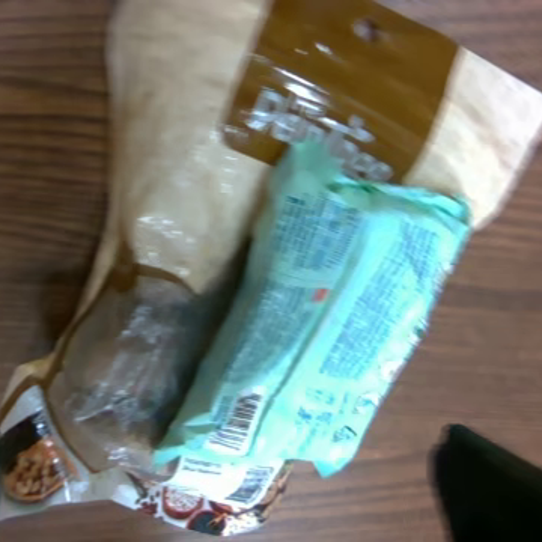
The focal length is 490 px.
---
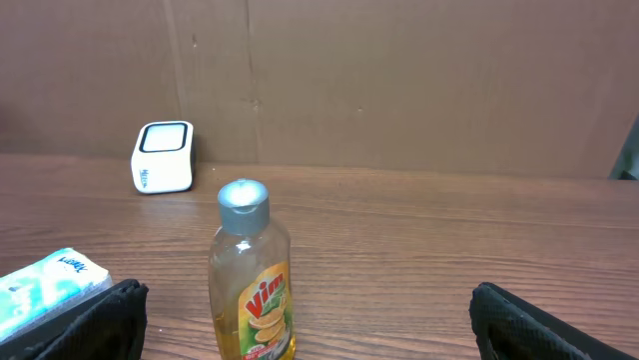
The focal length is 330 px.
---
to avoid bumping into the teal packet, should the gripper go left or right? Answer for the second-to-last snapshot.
Left

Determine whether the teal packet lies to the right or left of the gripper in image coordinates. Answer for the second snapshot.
Left

